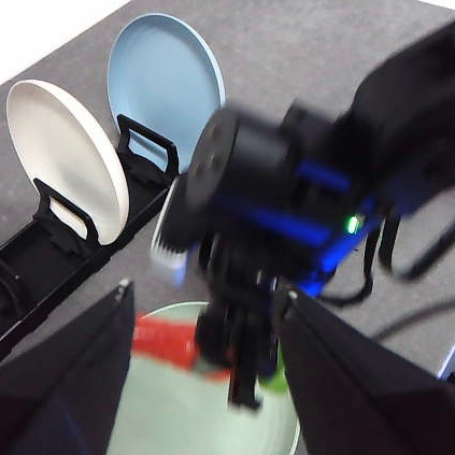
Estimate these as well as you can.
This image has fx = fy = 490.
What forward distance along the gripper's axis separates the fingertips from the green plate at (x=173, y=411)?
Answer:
About 0.250 metres
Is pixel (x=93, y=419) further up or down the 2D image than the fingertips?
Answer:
Down
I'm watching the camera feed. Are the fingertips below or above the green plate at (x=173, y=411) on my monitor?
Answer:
Above
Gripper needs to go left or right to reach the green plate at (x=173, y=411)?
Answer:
Left
